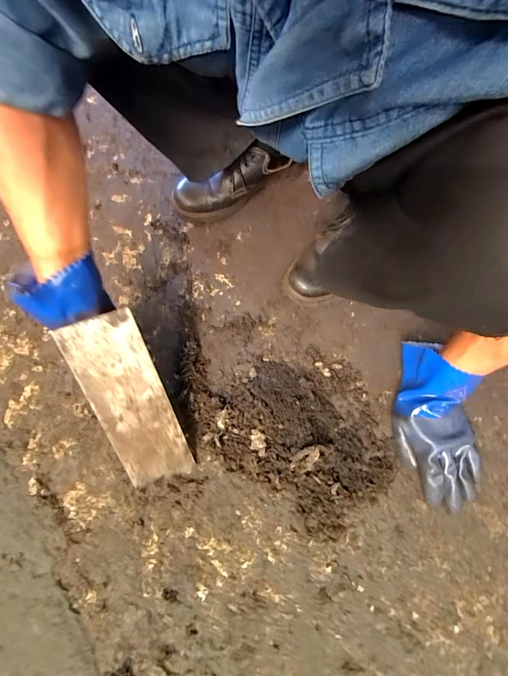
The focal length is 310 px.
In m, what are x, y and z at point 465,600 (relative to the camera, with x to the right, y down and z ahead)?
(0.298, 0.371, 0.445)

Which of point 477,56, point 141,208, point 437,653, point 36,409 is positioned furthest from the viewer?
point 141,208

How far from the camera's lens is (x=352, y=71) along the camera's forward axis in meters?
0.15

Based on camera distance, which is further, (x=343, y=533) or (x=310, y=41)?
(x=343, y=533)

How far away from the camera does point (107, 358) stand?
421 mm

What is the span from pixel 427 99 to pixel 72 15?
26.1 cm

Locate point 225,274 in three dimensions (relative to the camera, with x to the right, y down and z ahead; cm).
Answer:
(-5.2, -12.0, 58.8)

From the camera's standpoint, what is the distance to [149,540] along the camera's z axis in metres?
0.48

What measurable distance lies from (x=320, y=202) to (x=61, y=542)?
736 mm

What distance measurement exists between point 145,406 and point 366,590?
40.9cm

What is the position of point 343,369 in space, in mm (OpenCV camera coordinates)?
(151, 54, 531)

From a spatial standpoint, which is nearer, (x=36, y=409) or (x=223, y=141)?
(x=223, y=141)

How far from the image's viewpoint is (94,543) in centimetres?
47.9

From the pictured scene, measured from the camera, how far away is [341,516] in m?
0.47

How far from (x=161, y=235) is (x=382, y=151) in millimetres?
512

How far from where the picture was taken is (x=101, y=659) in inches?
17.28

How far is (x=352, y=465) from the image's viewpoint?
1.579ft

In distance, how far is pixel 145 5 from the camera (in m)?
0.20

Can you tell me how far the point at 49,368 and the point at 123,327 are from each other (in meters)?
0.24

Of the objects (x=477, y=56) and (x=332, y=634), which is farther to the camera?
(x=332, y=634)

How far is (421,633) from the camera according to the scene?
1.425 feet

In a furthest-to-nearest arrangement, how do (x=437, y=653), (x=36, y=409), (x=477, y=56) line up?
1. (x=36, y=409)
2. (x=437, y=653)
3. (x=477, y=56)

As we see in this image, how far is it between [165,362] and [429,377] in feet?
1.35
